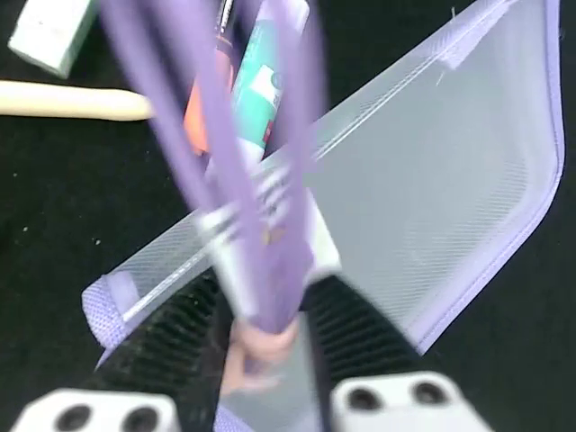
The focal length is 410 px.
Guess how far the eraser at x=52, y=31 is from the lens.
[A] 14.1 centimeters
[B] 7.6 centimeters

A

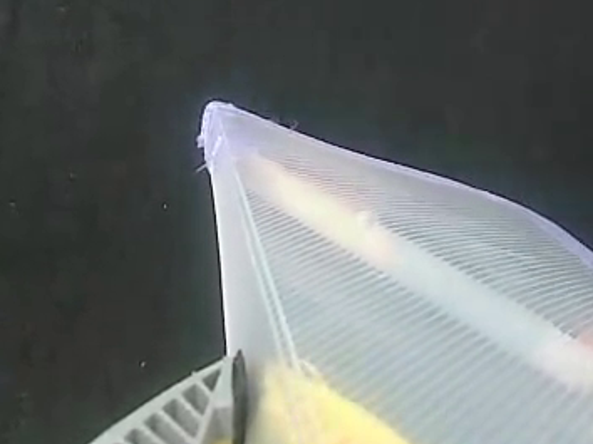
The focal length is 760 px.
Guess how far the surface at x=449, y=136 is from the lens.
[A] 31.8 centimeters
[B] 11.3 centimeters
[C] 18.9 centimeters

A

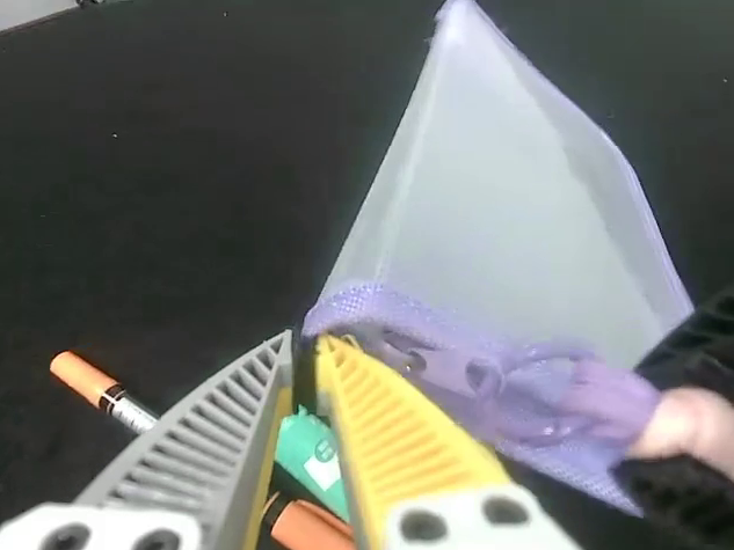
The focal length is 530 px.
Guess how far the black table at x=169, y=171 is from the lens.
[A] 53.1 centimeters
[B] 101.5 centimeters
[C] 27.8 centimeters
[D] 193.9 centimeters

C

